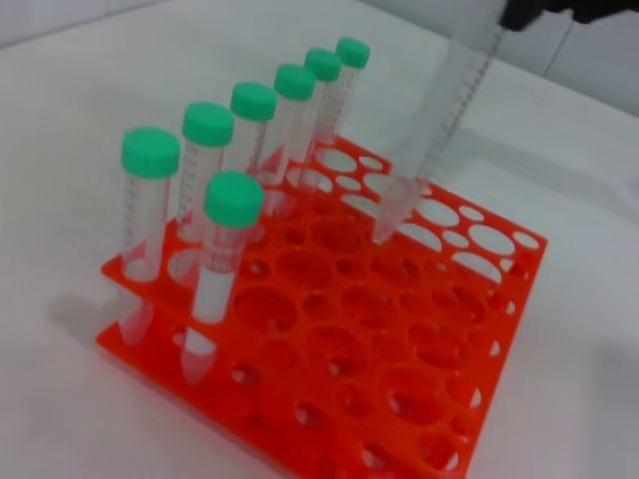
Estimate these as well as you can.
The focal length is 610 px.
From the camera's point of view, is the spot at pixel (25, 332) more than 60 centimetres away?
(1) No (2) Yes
1
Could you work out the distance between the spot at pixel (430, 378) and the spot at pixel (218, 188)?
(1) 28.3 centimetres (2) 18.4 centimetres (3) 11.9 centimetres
3
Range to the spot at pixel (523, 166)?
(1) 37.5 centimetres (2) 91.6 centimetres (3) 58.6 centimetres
3
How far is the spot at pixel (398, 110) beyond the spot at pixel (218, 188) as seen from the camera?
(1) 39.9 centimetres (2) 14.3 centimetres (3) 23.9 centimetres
1
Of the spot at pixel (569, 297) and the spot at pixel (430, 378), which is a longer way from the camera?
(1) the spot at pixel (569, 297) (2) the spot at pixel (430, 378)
1
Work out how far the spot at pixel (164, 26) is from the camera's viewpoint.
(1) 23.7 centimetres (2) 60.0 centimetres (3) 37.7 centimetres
2
